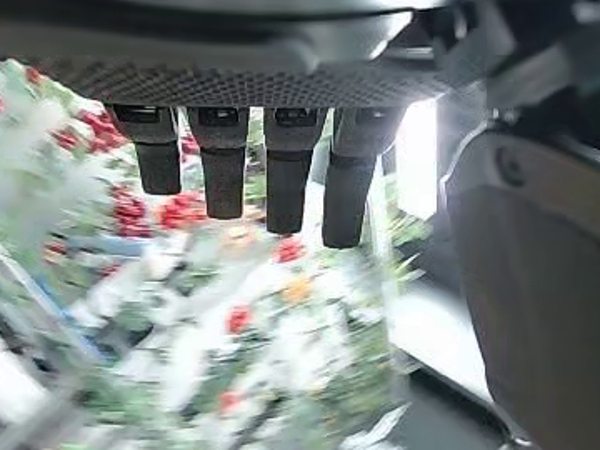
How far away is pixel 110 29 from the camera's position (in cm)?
5.4

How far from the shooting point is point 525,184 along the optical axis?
6.4 centimetres

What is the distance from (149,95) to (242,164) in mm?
67

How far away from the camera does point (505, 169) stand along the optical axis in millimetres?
66

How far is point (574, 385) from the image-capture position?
2.80 inches

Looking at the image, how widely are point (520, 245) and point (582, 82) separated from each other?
20 millimetres

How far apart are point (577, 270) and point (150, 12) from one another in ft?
0.183

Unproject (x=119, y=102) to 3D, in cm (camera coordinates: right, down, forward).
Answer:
(-3.2, -2.2, 8.8)

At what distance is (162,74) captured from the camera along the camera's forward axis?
7.2cm

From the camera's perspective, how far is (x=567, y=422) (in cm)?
7.5

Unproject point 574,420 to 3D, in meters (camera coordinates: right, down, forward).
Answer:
(0.038, 0.027, 0.074)

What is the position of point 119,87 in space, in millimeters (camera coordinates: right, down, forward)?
(-27, -21, 76)

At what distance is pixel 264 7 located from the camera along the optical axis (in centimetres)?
5.4

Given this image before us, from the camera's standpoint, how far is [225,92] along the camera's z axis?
0.260 feet

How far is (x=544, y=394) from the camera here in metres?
0.076

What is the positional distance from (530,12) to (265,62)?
27 millimetres

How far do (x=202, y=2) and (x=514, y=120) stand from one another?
0.038 metres
